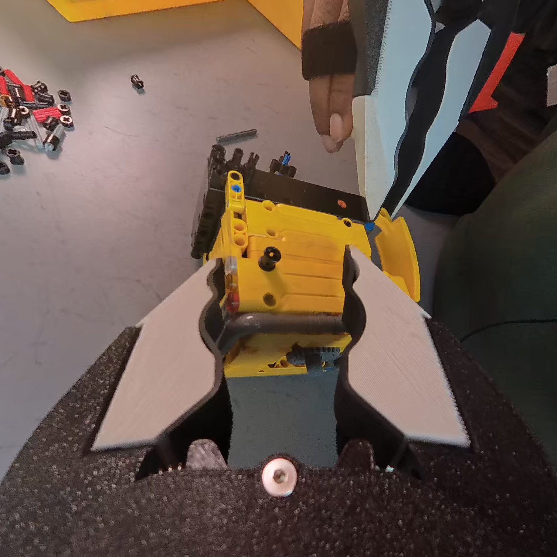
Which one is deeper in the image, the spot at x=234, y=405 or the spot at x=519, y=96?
spot at x=519, y=96

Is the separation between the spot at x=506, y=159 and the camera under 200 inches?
yes

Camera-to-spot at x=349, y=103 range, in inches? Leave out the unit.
6.5

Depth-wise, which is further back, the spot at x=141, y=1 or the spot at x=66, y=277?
spot at x=141, y=1

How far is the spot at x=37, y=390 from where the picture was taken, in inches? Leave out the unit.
6.2

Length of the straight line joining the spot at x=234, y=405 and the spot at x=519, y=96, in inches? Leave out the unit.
144.3

